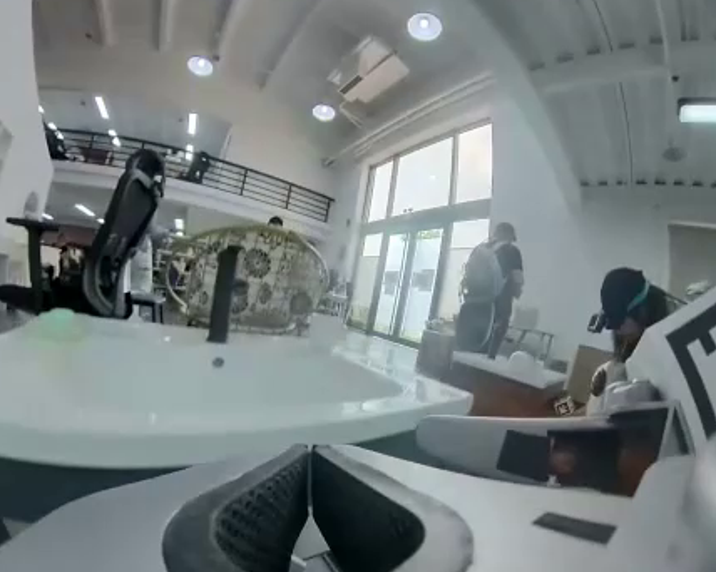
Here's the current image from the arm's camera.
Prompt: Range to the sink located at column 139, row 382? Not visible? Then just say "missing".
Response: 0.19 m

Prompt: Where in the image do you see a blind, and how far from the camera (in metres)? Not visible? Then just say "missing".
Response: missing

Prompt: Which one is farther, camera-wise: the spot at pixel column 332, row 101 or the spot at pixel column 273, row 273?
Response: the spot at pixel column 332, row 101

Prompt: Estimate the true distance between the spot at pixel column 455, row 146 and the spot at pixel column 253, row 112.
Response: 4.54 m

